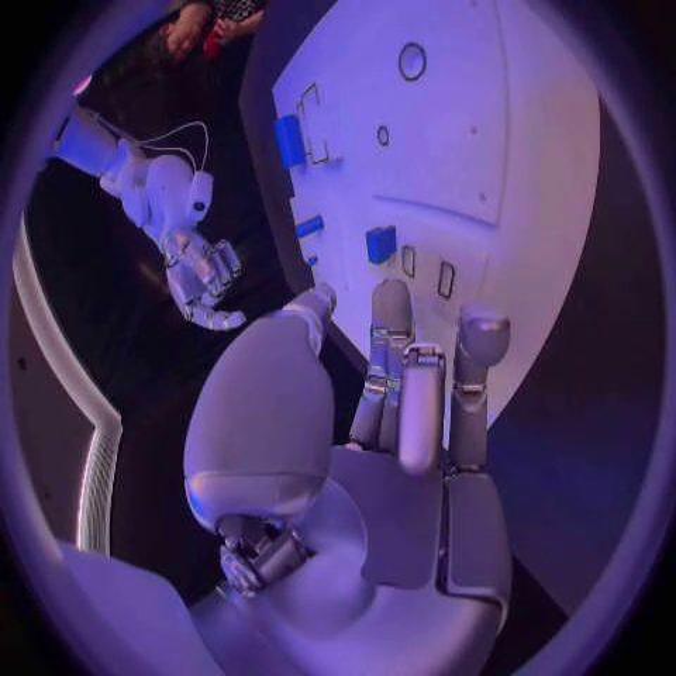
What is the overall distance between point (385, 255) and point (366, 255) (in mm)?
57

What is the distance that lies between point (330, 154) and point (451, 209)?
0.426ft

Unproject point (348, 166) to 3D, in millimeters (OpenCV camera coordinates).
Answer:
(7, -139, 163)

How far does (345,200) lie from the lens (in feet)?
0.622

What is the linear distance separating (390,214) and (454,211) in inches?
2.46

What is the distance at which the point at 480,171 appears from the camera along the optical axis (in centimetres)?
7.4

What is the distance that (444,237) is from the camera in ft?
0.385

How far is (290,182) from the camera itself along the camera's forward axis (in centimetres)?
28.4

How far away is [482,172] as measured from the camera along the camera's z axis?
0.074 m

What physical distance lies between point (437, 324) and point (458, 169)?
10.8 cm

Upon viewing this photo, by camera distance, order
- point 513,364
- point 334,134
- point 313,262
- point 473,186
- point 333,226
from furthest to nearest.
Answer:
point 313,262 > point 333,226 > point 334,134 > point 513,364 > point 473,186

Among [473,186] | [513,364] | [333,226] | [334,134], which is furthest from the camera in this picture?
[333,226]

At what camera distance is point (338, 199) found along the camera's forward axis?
0.652 feet

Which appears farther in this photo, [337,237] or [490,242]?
[337,237]

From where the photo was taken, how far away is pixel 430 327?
17.4 cm

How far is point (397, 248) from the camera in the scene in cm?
15.8

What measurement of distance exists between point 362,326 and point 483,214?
21.0 centimetres

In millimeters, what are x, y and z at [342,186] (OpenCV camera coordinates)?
(1, -133, 183)

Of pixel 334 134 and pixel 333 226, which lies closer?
pixel 334 134

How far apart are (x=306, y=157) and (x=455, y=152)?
211 millimetres

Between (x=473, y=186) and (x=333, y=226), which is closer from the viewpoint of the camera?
(x=473, y=186)

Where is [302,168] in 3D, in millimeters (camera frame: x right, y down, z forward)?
(-59, -204, 238)

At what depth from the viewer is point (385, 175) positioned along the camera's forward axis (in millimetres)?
131
